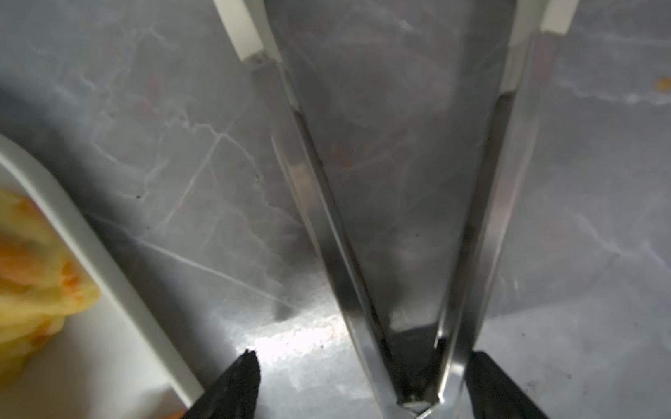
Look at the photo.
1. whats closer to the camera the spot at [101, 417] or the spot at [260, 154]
The spot at [260, 154].
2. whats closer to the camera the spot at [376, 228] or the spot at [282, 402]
The spot at [376, 228].
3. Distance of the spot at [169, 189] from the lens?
4.0 inches.
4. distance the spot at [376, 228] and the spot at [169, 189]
2.9 inches.
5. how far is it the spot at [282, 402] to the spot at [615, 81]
6.5 inches.
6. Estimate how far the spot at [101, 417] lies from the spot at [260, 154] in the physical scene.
4.9 inches.
